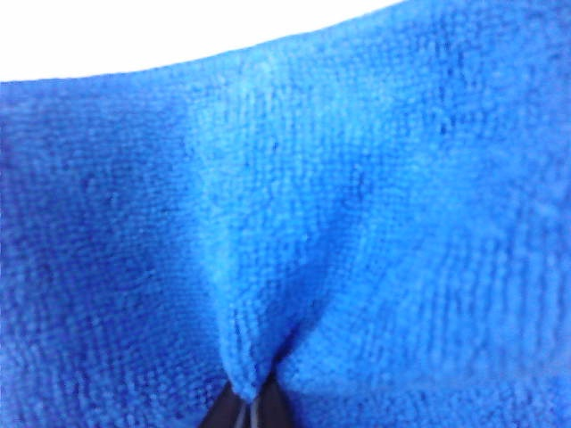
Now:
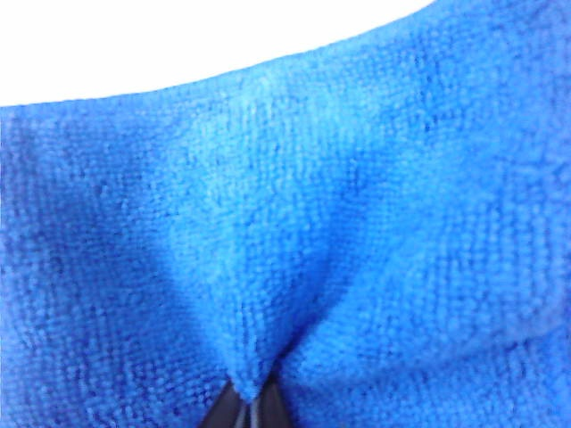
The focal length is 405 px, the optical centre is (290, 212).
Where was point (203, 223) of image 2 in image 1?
moved
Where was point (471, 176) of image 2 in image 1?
moved
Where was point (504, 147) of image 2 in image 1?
moved
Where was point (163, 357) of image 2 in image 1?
moved
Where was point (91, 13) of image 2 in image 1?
out of view
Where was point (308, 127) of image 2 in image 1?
moved
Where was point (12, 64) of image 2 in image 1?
out of view
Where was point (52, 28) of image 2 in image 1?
out of view
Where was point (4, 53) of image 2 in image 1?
out of view
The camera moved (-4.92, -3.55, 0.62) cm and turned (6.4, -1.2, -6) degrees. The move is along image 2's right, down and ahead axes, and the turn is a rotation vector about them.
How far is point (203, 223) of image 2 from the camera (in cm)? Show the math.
In image 1: it moved, so can't triangulate
Depth by eye ≈ 9.6 cm
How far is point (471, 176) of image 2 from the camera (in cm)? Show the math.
In image 1: it moved, so can't triangulate
Depth by eye ≈ 8.6 cm
